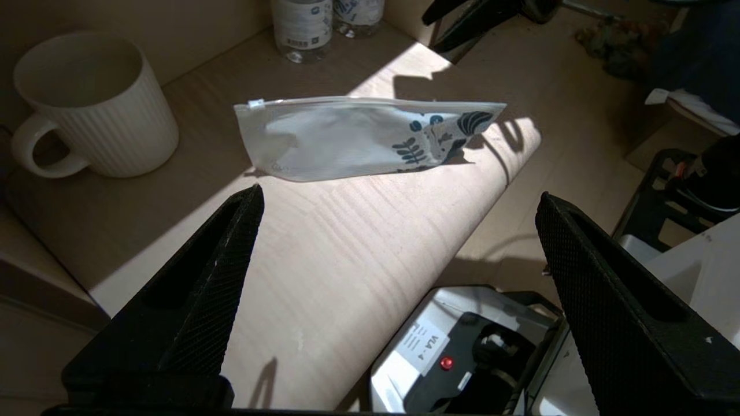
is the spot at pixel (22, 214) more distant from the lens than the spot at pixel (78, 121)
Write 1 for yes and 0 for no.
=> 1
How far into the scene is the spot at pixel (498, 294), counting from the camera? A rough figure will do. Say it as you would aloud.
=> Thirty-five inches.
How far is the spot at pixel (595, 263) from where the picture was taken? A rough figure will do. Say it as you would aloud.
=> Three inches.
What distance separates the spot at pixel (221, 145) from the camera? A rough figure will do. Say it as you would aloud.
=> Fifteen inches.
